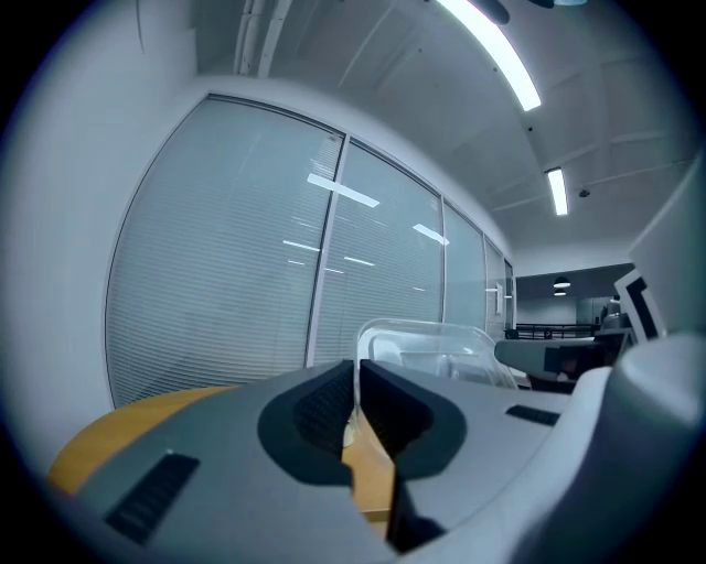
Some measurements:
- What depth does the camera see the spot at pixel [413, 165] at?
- Roughly 128.8 cm.
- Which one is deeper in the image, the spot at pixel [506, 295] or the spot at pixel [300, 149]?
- The farther one is the spot at pixel [506, 295].
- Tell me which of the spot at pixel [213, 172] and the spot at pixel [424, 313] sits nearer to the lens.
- The nearer one is the spot at pixel [213, 172].
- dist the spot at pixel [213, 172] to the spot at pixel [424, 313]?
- Around 156.9 cm, point to point.
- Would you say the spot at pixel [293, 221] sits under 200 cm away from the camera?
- yes
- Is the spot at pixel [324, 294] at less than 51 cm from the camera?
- no
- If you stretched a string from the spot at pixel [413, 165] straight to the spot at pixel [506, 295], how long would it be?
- Roughly 289.8 cm in a straight line.
